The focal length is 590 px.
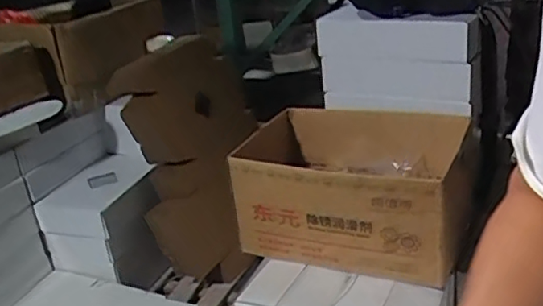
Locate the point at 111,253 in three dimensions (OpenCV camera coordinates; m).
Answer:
(-0.414, 0.259, 1.526)

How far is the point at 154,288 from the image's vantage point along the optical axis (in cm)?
164.1

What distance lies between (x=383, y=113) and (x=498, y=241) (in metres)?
0.880

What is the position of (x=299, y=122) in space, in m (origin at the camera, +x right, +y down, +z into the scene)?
(0.062, -0.067, 1.308)

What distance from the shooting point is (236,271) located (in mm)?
1700

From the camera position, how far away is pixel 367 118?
1.267 meters

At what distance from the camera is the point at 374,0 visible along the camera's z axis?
4.028 feet

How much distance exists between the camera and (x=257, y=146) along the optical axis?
1.201m

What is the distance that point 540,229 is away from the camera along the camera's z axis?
1.269 ft

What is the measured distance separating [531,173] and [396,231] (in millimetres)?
644

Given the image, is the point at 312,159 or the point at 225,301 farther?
the point at 225,301

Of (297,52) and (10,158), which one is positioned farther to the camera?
(297,52)

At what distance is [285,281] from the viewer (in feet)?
3.537

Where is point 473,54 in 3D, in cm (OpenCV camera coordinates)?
(40.3, -19.7, 118.1)

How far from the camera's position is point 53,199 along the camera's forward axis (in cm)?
168.0

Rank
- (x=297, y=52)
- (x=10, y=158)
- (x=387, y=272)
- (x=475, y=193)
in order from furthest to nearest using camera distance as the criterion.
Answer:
(x=297, y=52)
(x=10, y=158)
(x=475, y=193)
(x=387, y=272)

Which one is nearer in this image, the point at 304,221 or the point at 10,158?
the point at 304,221

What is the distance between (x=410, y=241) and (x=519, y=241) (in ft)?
2.062

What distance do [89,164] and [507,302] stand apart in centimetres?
163.7

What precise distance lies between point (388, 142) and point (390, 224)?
0.287 metres

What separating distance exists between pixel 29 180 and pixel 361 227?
99.4cm

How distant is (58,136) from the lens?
1698 mm

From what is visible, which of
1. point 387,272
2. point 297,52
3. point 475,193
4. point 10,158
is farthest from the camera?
point 297,52
